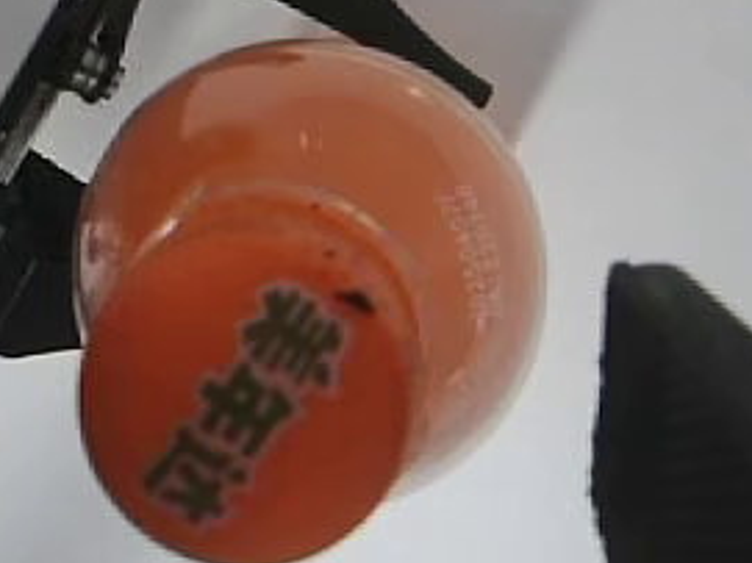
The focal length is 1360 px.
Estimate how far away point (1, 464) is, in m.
0.362
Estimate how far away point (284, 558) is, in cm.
11.6
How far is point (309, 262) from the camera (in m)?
0.117
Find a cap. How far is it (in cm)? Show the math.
Position in the image: (248, 384)
Opposite edges: (81, 392), (414, 392)
Size in pixels = 414 − 81 = 333 px
Actual size ≈ 2.9 cm
Distance from the camera = focal length × actual size ÷ size in pixels = 1360 × 2.9 ÷ 333 = 11.8 cm
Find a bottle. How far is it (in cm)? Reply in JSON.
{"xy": [314, 264], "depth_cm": 11.6}
